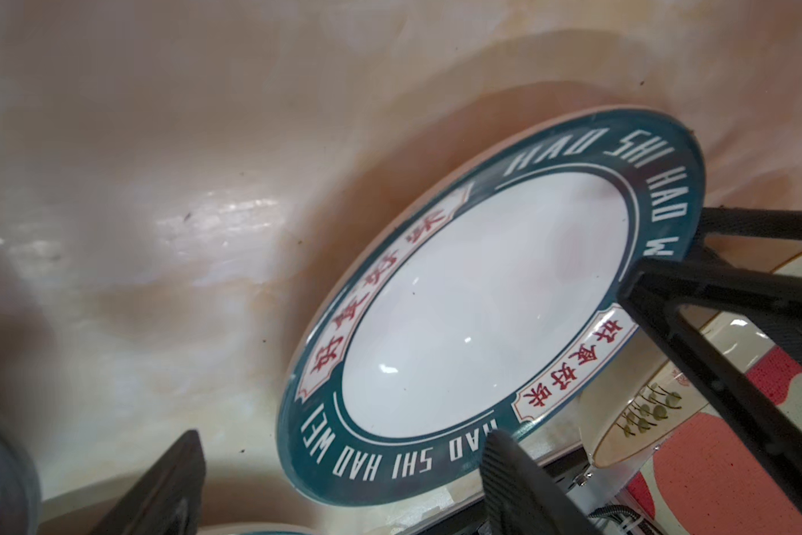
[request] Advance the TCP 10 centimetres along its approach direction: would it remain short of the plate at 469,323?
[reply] no
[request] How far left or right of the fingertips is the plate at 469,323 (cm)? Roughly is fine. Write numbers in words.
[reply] five centimetres right
